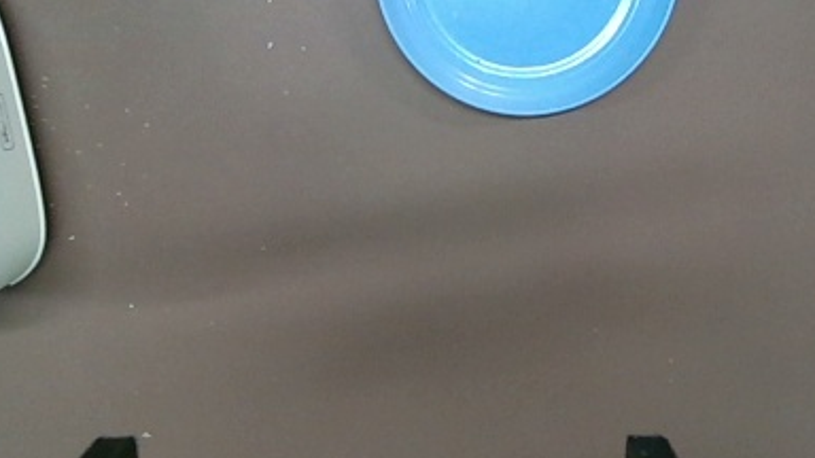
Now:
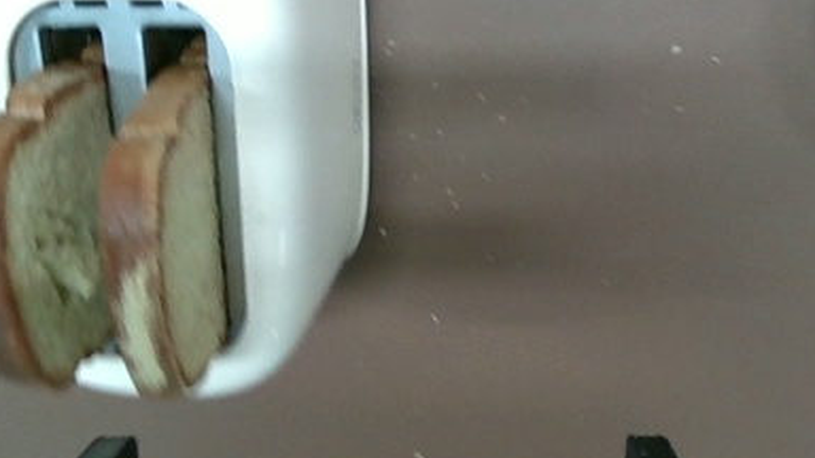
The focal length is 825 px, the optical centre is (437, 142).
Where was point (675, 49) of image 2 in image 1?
[271, 45]
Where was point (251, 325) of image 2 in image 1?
out of view
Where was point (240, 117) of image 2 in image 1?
out of view
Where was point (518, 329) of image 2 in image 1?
[203, 303]
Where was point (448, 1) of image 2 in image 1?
[83, 36]
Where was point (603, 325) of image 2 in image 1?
[272, 286]
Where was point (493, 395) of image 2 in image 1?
[196, 366]
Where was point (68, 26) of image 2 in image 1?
out of view
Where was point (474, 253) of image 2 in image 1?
[151, 243]
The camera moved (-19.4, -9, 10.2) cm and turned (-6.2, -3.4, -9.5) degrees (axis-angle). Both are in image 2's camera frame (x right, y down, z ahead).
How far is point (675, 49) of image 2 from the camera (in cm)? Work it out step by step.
Same point in image 1: (271, 45)
Lens distortion: small
Corrected for the turn = (271, 45) rotated by (6.2, 3.4, 9.5) degrees = (344, -68)
Shift in x = 344 - 675 = -331 px
Pixels from centre = 344 - 437 = -93 px
Depth = (focal length * move right - pixels from centre * move ahead) / shift = (825 * (-19.4) - (-93) * 10.2) / (-331) = (-16005 - (-948.6)) / (-331) = -15056.4 / (-331) = 45.5 cm
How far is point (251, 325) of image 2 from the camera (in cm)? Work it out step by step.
Same point in image 1: out of view, so can't triangulate
Estimated depth ~ 33.3 cm
